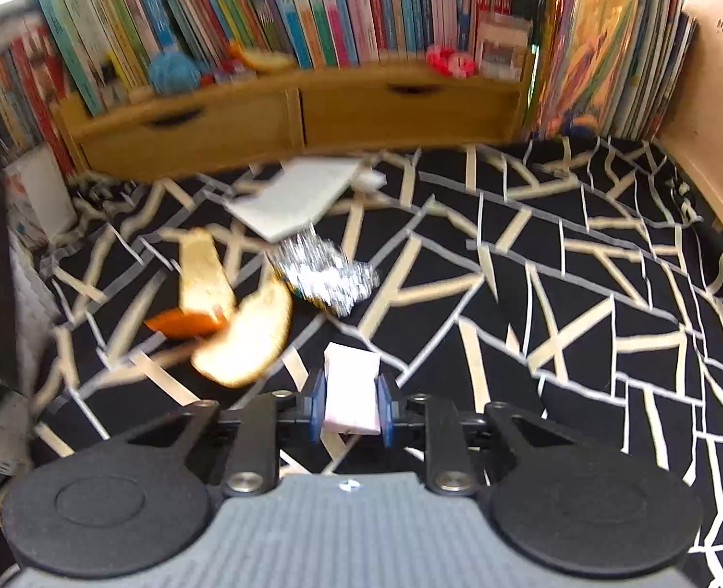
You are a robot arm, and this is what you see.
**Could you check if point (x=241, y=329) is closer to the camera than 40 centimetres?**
yes

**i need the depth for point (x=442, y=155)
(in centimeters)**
About 32.6 centimetres.

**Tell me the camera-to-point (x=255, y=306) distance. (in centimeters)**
The camera is 21.6 centimetres from point (x=255, y=306).

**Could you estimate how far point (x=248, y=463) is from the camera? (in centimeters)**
Roughly 6.2 centimetres.

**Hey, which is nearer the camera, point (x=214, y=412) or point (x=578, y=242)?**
That would be point (x=214, y=412).

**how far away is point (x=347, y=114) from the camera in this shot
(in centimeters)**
32.1 centimetres.

